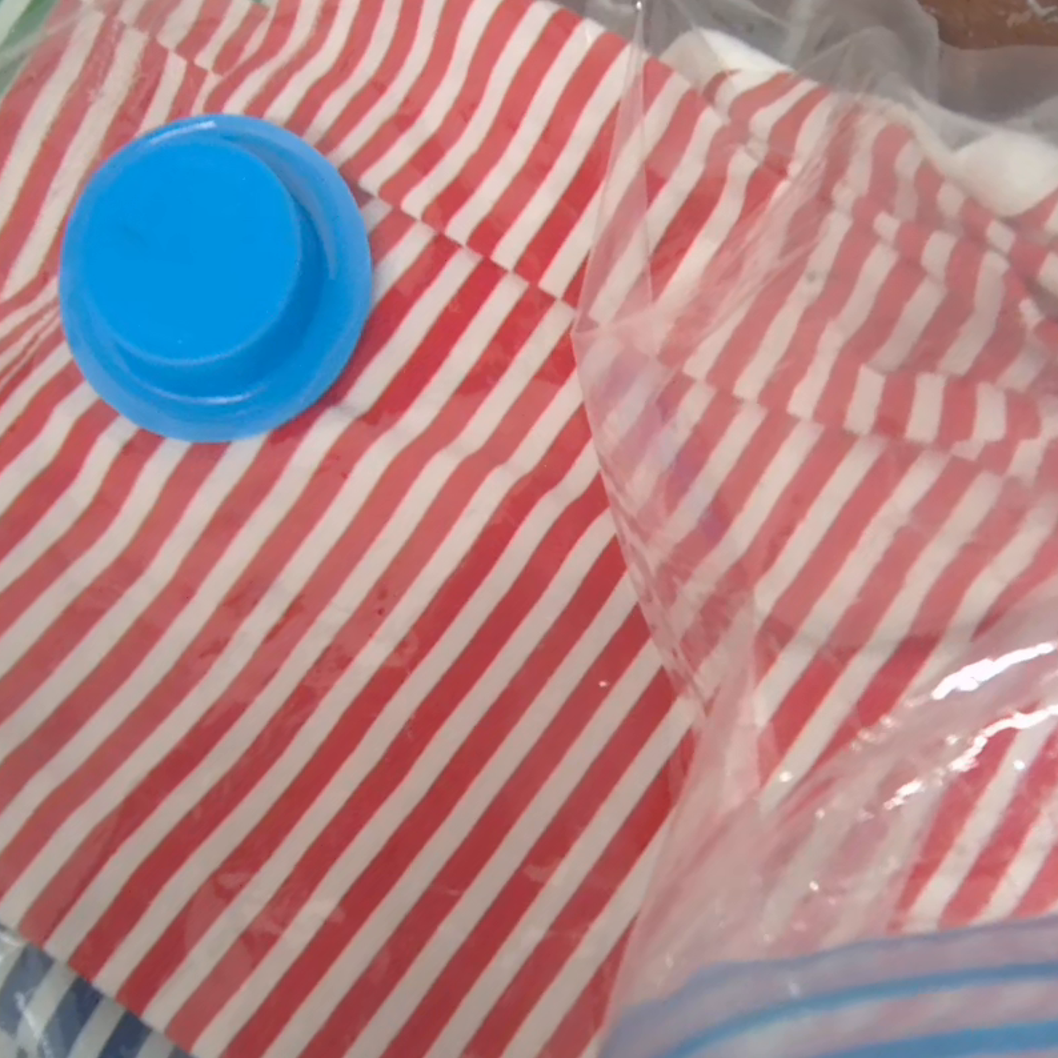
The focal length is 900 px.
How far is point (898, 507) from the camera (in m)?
0.143
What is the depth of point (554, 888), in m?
0.139
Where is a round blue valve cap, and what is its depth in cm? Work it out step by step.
Pixel: (217, 256)
Edge pixels: (61, 278), (371, 278)
Apparent size = 371 − 61 = 310 px
Real size ≈ 4.9 cm
Depth = focal length × real size / apparent size = 900 × 4.9 / 310 = 14.2 cm
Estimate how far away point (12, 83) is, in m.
0.196
